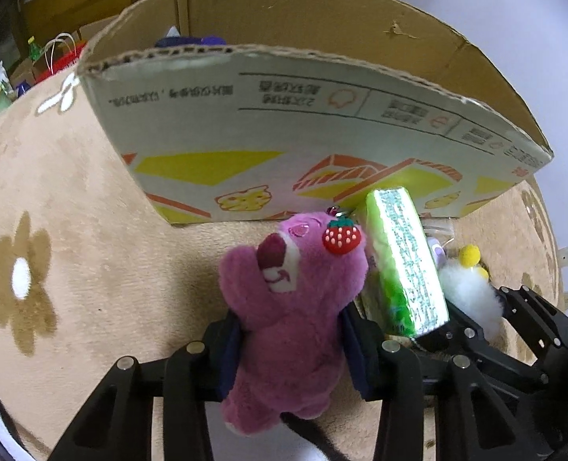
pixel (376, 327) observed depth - 0.09 m
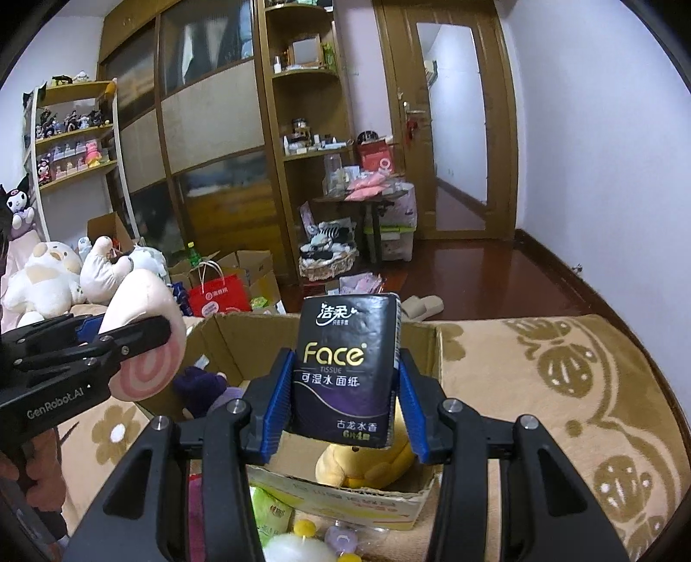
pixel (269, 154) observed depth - 1.12 m
